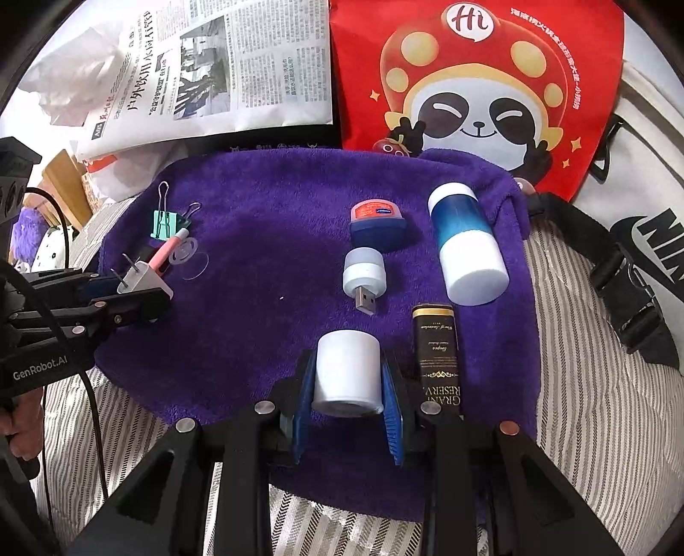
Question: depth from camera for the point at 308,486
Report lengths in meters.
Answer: 0.085 m

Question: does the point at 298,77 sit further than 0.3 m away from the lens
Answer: nope

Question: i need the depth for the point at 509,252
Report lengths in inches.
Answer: 5.1 in

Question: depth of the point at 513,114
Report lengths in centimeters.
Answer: 13.3 cm

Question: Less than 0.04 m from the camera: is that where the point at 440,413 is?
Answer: nope

